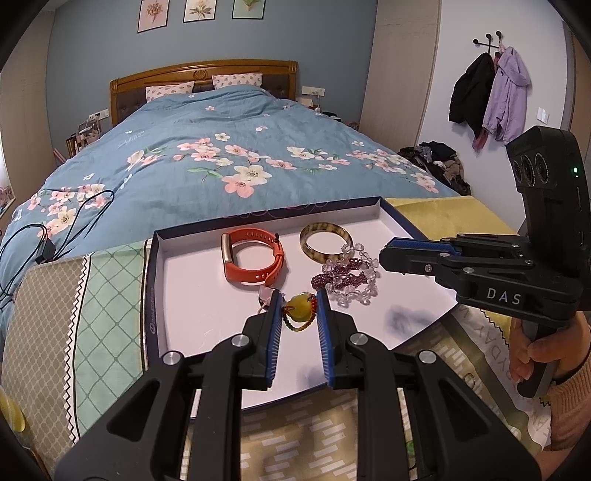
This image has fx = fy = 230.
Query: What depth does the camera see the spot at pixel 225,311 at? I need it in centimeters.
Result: 18.3 centimeters or so.
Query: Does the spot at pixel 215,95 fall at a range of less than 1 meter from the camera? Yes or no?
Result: no
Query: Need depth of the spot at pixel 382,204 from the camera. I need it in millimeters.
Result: Estimated at 311 millimeters.
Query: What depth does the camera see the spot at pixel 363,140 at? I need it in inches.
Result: 39.5 inches, roughly.
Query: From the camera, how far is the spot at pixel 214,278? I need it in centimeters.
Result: The camera is 20.8 centimeters from the spot at pixel 214,278.
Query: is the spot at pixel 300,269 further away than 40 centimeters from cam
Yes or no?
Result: no
